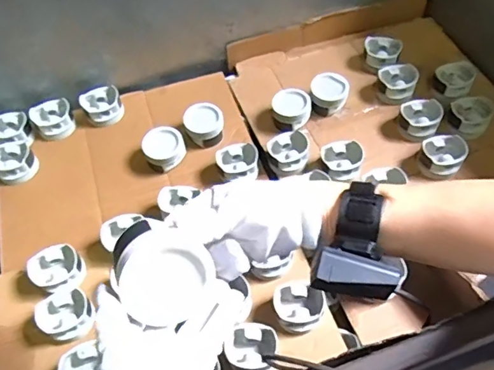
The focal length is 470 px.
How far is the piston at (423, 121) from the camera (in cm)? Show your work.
Endpoints: (398, 118), (442, 118)
True size: about 8.5 cm
Size in the image = 442 - 398 = 44 px
Distance = focal length * true size / size in the image = 470 * 8.5 / 44 = 90.8 cm
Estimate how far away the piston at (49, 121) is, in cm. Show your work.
Endpoints: (29, 118), (70, 106)
True size: about 8.6 cm
Size in the image = sqrt((70 - 29)^2 + (118 - 106)^2) = 43 px
Distance = focal length * true size / size in the image = 470 * 8.6 / 43 = 94.0 cm
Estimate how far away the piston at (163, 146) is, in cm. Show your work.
Endpoints: (163, 126), (163, 172)
True size: about 8.9 cm
Size in the image = 172 - 126 = 46 px
Distance = focal length * true size / size in the image = 470 * 8.9 / 46 = 90.9 cm
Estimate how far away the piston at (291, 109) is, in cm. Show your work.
Endpoints: (291, 87), (291, 130)
True size: about 8.4 cm
Size in the image = 130 - 87 = 43 px
Distance = focal length * true size / size in the image = 470 * 8.4 / 43 = 91.8 cm
